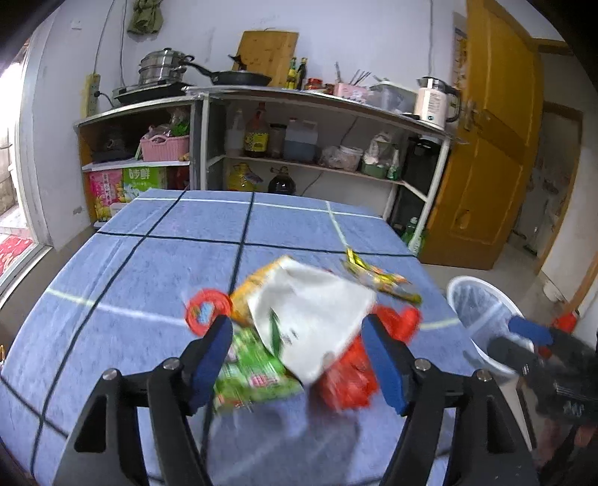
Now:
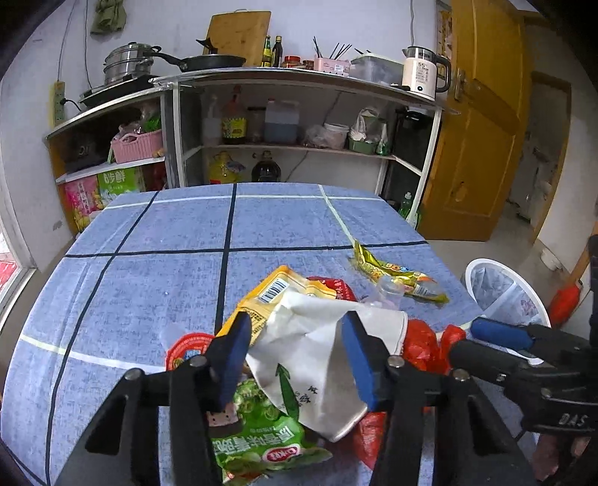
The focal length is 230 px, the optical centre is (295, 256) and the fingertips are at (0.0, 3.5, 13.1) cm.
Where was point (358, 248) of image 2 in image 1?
[349, 252]
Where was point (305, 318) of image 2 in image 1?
[296, 280]
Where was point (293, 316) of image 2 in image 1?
[288, 277]
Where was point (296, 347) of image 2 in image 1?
[287, 301]
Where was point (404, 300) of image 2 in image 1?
[385, 297]
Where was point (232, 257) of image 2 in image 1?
[246, 249]
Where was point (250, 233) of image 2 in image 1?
[262, 233]
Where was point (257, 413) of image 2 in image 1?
[251, 354]
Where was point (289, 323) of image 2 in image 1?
[284, 282]
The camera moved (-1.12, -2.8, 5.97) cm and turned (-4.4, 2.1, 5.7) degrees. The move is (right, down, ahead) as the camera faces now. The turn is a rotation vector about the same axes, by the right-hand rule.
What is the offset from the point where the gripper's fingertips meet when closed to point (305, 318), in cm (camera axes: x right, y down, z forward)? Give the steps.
In image 1: (296, 280)
Lens distortion: small
Without the rotation = (296, 280) rotated by (4.4, -2.1, -5.7) degrees = (289, 262)
Shift in y = 262 − 318 = -56 px
Pixels from centre = 262 − 256 = 6 px
Depth = (focal length × move down − pixels from centre × move ahead) / shift = (230 × (-2.8) − 6 × 5.97) / (-56) = (-644 − 35.82) / (-56) = -679.82 / (-56) = 12.1 cm
Right of the camera = (x − centre x) × depth / focal length = (305 − 295) × 12.1 / 230 = 0.5 cm
Down from the camera = (y − centre y) × depth / focal length = (318 − 256) × 12.1 / 230 = 3.3 cm
From the fingertips = (right, down, depth) − fingertips = (0.5, 3.3, 12.1) − (0.0, 3.5, 13.1) = (0.5, -0.2, -1.0) cm
Is that point where the fingertips would close? yes
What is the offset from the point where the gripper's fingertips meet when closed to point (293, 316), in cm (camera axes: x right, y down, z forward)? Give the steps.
In image 1: (288, 277)
Lens distortion: small
Without the rotation = (288, 277) rotated by (4.4, -2.1, -5.7) degrees = (281, 260)
Shift in y = 260 − 316 = -56 px
Pixels from centre = 260 − 256 = 4 px
Depth = (focal length × move down − pixels from centre × move ahead) / shift = (230 × (-2.8) − 4 × 5.97) / (-56) = (-644 − 23.88) / (-56) = -667.88 / (-56) = 11.9 cm
Right of the camera = (x − centre x) × depth / focal length = (293 − 295) × 11.9 / 230 = -0.1 cm
Down from the camera = (y − centre y) × depth / focal length = (316 − 256) × 11.9 / 230 = 3.1 cm
From the fingertips = (right, down, depth) − fingertips = (-0.1, 3.1, 11.9) − (0.0, 3.5, 13.1) = (-0.1, -0.4, -1.2) cm
Is that point where the fingertips would close? yes
